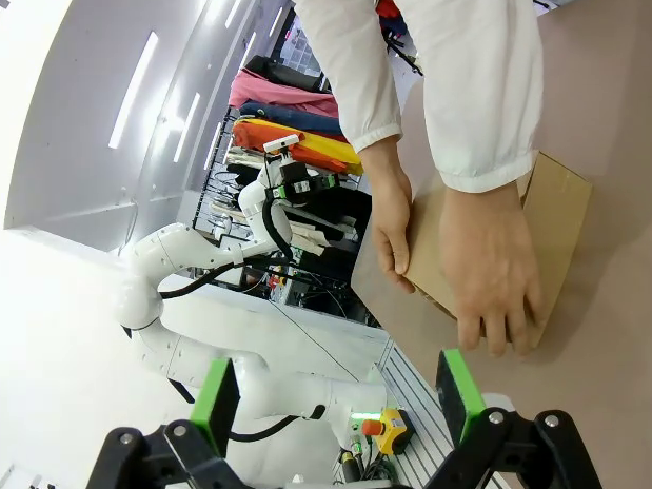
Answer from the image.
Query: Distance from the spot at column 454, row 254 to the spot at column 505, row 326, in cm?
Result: 8.8 cm
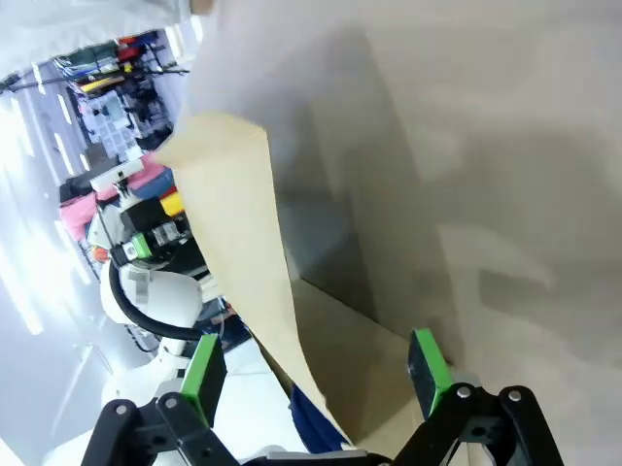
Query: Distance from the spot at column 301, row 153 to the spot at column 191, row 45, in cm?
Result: 242.9 cm
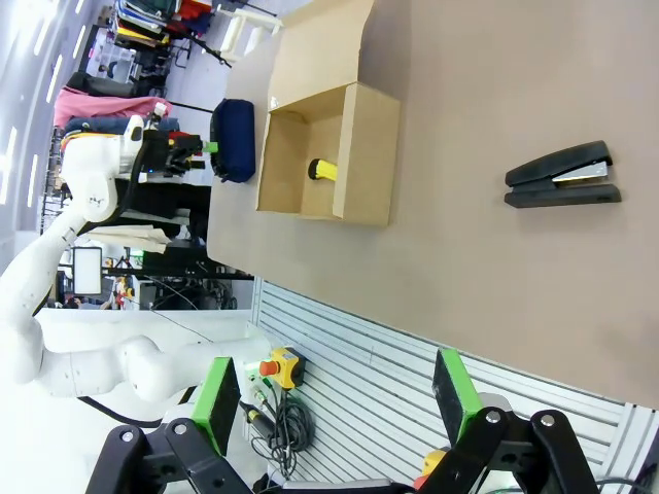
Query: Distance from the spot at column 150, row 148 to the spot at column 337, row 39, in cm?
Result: 45.0 cm
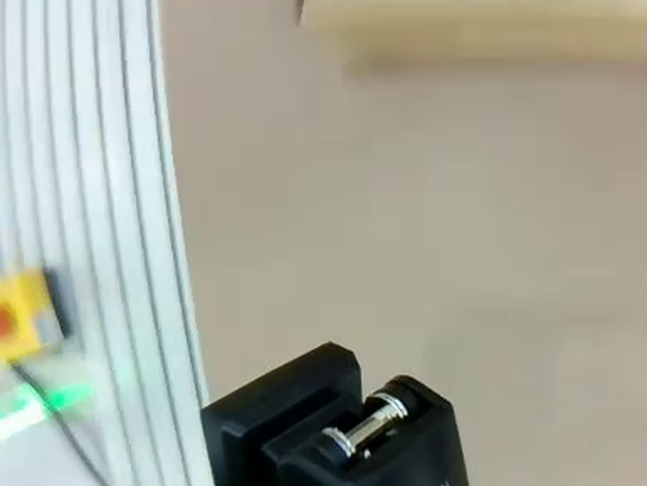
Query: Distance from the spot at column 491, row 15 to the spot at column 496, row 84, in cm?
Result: 8.6 cm
